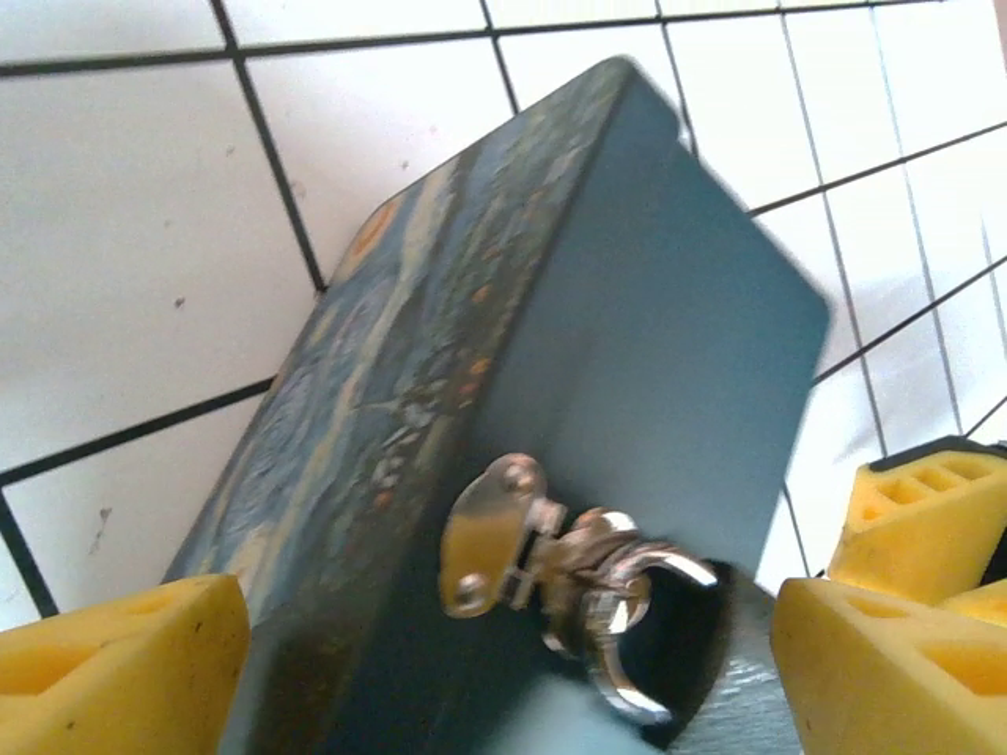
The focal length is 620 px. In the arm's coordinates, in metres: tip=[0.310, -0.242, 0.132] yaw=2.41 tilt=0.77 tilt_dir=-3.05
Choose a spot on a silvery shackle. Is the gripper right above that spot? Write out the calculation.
Silvery shackle: pixel (592, 573)
Spot straight below the gripper: (509, 607)
Offset right in the image ≈ 0.010 m
Offset up in the image ≈ 0.005 m
Image right, in the arm's axes = (cos(yaw), sin(yaw)) = (cos(2.41), sin(2.41)) = (-0.744, 0.668)
Image up, in the arm's axes = (-sin(yaw), cos(yaw)) = (-0.668, -0.744)
Move = offset right · image right + offset up · image up = 0.010 · (-0.744, 0.668) + 0.005 · (-0.668, -0.744) = (-0.011, 0.003) m
Target = tip + move = (0.310, -0.242) + (-0.011, 0.003) = (0.299, -0.239) m
Distance to move = √((-0.011)² + 0.003²) = 0.011 m
Lined up (within 0.02 m)? 0.011 < 0.02, so yes
